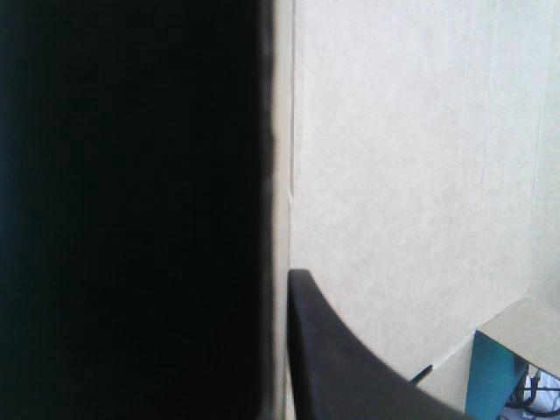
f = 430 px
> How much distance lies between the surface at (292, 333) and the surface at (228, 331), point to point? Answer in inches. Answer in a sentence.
Taking depth into account, the surface at (292, 333) and the surface at (228, 331) are 0.6 inches apart.
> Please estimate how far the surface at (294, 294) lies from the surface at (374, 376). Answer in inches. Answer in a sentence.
From the surface at (294, 294) to the surface at (374, 376) it is 1.3 inches.
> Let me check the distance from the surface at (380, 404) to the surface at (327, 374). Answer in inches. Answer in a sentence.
Taking depth into account, the surface at (380, 404) and the surface at (327, 374) are 0.4 inches apart.
